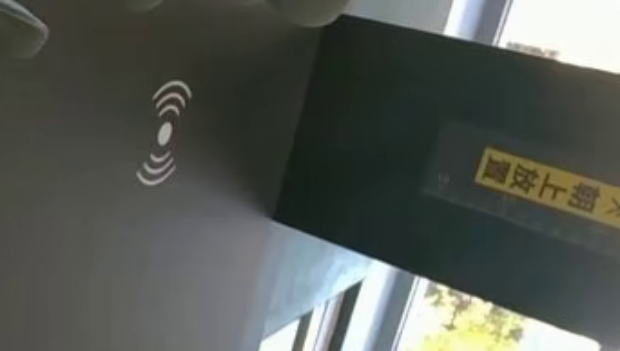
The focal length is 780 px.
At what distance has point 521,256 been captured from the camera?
456mm

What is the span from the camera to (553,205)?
44.6 centimetres

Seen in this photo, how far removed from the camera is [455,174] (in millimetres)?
468

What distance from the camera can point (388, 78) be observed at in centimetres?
48.2

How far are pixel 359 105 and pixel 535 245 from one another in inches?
4.95

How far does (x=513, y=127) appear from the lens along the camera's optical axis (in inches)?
17.79

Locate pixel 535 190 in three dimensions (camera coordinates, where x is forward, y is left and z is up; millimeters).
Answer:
(449, -116, -9)

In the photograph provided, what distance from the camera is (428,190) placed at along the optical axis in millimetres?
476

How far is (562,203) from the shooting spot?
0.44 metres

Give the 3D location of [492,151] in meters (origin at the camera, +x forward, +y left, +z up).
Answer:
(0.458, -0.096, 0.013)

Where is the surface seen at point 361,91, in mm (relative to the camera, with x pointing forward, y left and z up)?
(490, -28, 50)

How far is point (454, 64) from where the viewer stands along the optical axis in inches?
18.26

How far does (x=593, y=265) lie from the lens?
0.44 m
